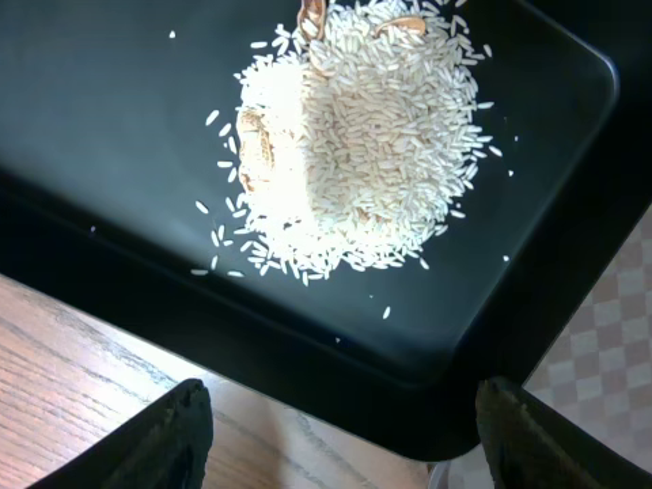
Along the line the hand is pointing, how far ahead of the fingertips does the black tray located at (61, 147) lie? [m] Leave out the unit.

0.104

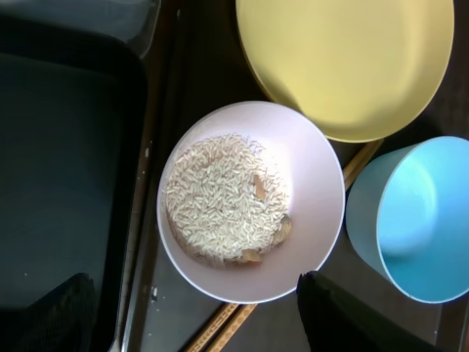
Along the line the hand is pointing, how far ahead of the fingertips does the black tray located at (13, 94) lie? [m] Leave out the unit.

0.126

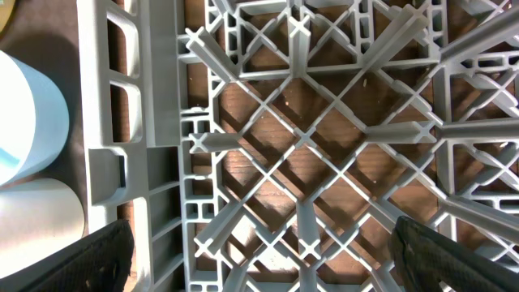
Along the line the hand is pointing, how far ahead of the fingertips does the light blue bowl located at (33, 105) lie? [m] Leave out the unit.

0.119

